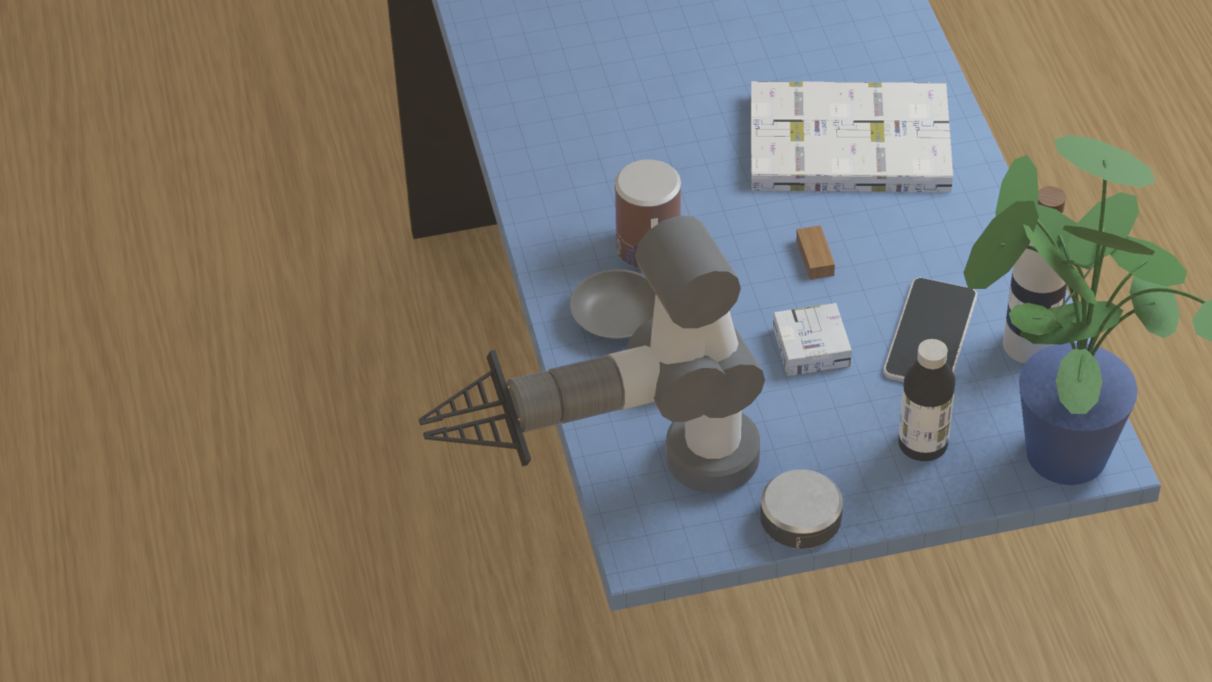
1. nearer the camera? the spot at (1138, 352) or the bottle seen at (927, 403)
Reply in plain English.
The bottle seen at (927, 403) is nearer.
2. What's the z-distance of the phone seen at (930, 320) from the camera? Reply in plain English.
Close to 9.9 ft.
3. Report the depth value at the block seen at (815, 252). Reply in plain English.
I'd estimate 10.1 ft.
4. Is the spot at (912, 89) farther from the camera than the spot at (198, 395), or is it the other way around? Reply in plain English.
The spot at (198, 395) is further.
5. Tell me how far it is between the bottle seen at (927, 403) and the spot at (912, 89). Reply in plain English.
My estimate is 1.8 ft.
6. I'm trying to figure out if the spot at (654, 261) or the spot at (1028, 138) is closer to the camera. Which? Reply in plain English.
Looks like the spot at (654, 261).
